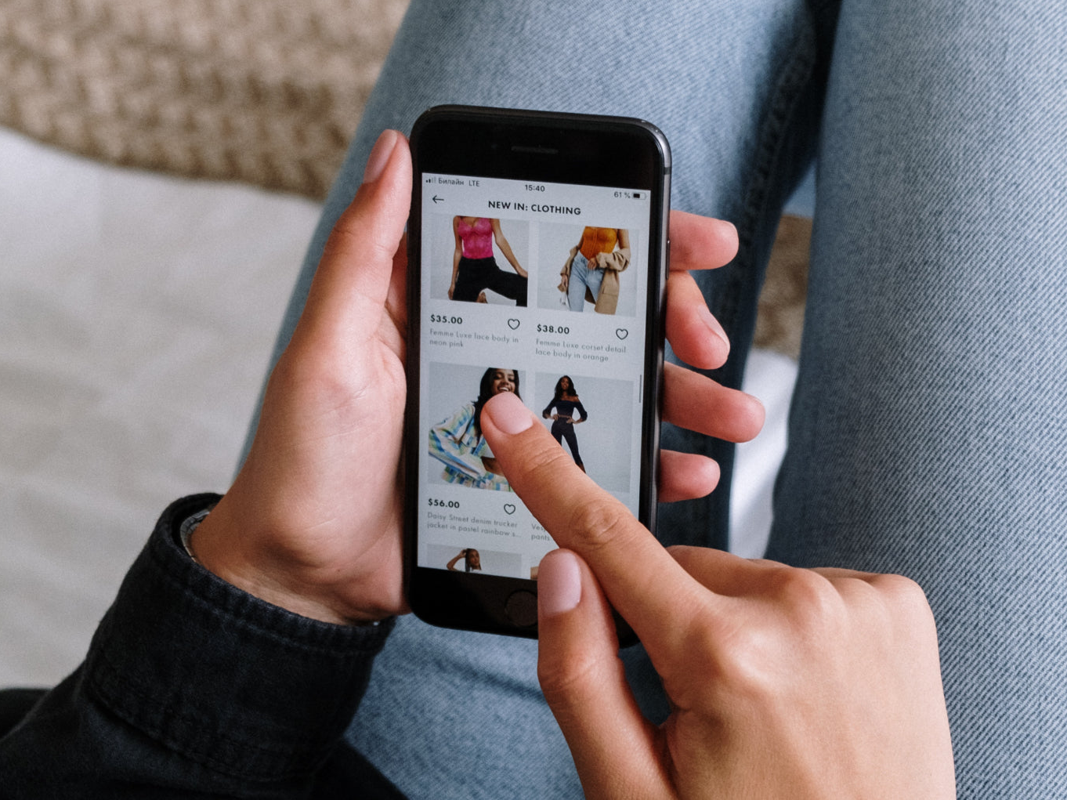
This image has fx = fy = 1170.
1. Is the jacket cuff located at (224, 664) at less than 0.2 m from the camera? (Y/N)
N
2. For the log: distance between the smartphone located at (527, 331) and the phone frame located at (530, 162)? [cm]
Around 4.5 cm
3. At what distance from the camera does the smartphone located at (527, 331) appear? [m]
Around 0.315 m
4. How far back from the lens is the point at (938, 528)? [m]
Around 0.304 m
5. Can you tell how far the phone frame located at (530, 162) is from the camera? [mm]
Around 305 mm
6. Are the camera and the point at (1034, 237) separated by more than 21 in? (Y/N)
N
